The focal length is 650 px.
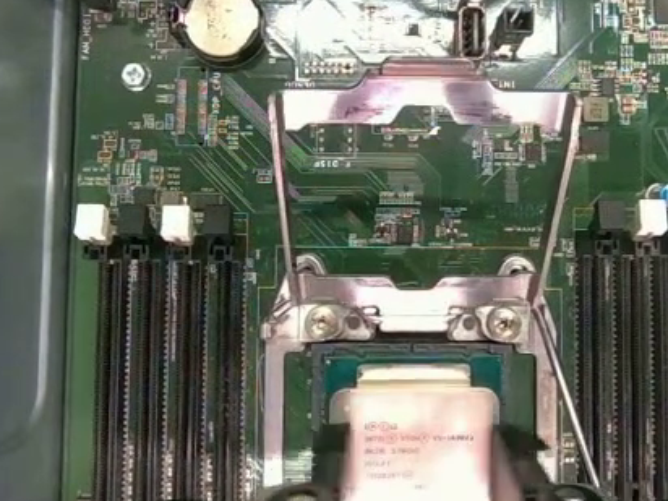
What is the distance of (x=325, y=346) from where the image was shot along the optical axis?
16.6 cm

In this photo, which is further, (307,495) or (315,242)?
(315,242)

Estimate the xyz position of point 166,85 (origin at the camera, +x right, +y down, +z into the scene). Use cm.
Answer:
(-4.5, -4.5, 17.4)

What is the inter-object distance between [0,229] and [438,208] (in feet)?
0.34

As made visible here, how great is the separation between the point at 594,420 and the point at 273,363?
0.09 metres

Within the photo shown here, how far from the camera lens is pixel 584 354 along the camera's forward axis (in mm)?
166

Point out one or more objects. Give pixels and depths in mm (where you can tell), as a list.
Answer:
- cpu (414, 459): 162 mm
- cover (422, 91)
- green board (649, 101): 166 mm
- thin lever (563, 188)

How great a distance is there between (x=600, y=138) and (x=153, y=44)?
0.405 feet

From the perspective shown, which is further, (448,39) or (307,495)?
(448,39)

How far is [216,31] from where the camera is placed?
167 millimetres

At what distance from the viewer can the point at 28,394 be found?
164 mm

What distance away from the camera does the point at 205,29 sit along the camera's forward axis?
6.60 inches

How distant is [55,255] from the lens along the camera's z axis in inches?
6.74

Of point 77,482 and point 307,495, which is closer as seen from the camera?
point 307,495

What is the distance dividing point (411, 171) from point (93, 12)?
9.7cm

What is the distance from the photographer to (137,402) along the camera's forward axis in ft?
0.57

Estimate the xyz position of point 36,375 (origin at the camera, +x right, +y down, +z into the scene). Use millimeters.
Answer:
(-73, 31, 167)

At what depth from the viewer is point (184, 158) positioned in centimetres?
17.4
